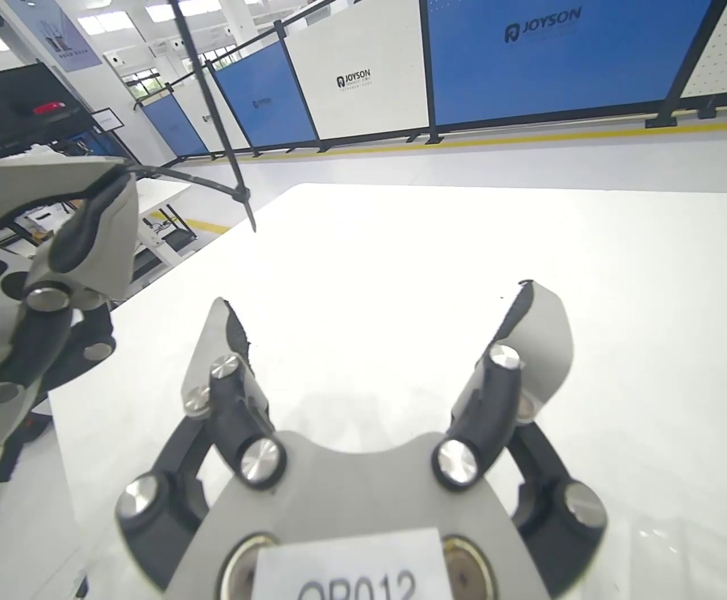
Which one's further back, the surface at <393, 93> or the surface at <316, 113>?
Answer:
the surface at <316, 113>
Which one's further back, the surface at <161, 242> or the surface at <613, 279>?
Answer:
the surface at <161, 242>
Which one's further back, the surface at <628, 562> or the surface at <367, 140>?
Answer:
the surface at <367, 140>
